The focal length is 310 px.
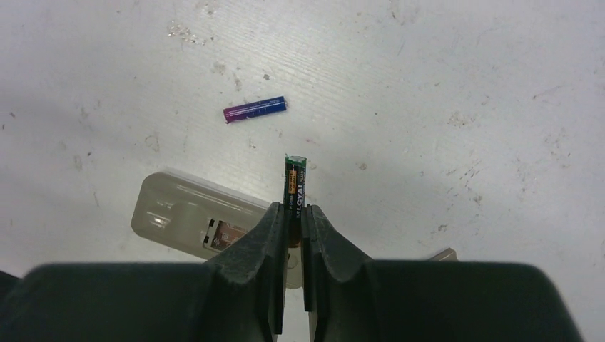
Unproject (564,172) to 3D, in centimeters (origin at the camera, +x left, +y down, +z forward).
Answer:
(-19.7, 0.2, 22.8)

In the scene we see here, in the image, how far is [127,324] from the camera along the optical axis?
0.097 ft

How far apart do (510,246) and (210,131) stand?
24.4 centimetres

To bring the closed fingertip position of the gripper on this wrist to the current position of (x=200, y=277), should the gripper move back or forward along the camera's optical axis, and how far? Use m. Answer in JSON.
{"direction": "back", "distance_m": 0.115}

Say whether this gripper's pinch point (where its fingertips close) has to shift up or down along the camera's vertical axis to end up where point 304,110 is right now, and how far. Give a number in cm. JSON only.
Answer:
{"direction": "up", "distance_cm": 6.1}

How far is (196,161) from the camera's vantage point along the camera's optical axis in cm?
22.7

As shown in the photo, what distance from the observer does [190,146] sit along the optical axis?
0.739ft

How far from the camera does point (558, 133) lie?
0.223m

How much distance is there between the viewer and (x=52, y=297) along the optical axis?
3.1cm

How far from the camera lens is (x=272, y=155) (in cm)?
22.6

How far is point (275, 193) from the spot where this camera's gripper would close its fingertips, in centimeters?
8.3

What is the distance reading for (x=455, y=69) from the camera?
216 millimetres

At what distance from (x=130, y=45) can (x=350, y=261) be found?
218 millimetres

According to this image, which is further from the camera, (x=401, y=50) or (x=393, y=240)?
(x=393, y=240)

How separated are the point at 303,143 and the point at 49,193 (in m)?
0.196

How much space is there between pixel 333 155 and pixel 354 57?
0.070 meters

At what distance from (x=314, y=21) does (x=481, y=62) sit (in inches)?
4.71

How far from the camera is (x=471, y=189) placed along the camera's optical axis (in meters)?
0.230

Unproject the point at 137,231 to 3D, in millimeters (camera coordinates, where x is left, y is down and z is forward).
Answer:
(116, 43, 220)

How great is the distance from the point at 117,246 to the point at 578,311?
36.9cm

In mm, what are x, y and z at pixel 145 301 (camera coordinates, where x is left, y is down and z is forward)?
(16, 13, 31)

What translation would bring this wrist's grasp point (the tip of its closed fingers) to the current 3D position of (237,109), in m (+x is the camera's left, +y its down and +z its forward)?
(0.040, -0.060, 0.063)

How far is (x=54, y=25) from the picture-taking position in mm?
211

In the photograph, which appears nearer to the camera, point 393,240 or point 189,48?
point 189,48
